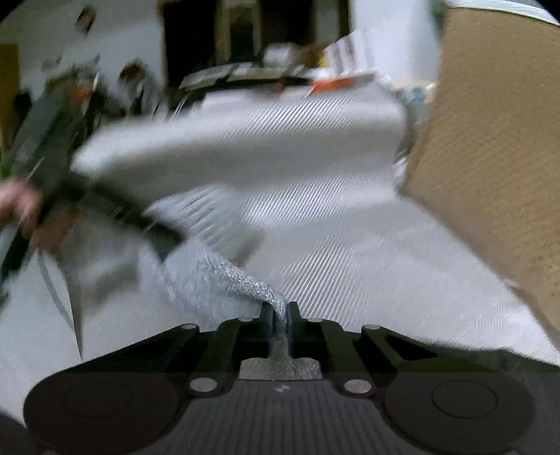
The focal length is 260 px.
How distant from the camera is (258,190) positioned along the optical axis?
1.257 ft

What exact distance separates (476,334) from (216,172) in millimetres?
370

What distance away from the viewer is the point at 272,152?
35.5 cm

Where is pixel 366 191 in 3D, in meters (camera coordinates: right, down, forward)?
(0.140, -0.090, 0.403)

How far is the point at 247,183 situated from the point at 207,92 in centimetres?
26.9

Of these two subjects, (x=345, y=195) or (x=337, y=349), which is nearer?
(x=337, y=349)

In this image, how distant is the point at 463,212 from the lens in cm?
29.6

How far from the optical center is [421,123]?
13.18 inches

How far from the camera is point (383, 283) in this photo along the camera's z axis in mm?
268

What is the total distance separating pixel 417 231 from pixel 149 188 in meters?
0.371

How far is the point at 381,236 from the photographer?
12.89 inches

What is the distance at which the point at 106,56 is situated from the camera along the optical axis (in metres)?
1.834

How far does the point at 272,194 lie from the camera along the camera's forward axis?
1.277 ft

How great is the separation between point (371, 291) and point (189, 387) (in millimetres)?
242

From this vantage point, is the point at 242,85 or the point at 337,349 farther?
the point at 242,85

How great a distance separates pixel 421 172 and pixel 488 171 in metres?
0.119

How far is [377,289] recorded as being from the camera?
0.864ft

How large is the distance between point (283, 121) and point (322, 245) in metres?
0.180

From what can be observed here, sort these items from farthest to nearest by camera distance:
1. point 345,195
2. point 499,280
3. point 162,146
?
1. point 345,195
2. point 162,146
3. point 499,280

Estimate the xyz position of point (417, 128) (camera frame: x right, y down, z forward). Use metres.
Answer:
(0.217, -0.188, 0.345)

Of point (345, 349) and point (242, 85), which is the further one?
point (242, 85)

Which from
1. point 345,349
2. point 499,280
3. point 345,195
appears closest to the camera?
point 345,349

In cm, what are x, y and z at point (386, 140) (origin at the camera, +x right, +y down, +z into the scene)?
(17.4, -17.4, 37.9)
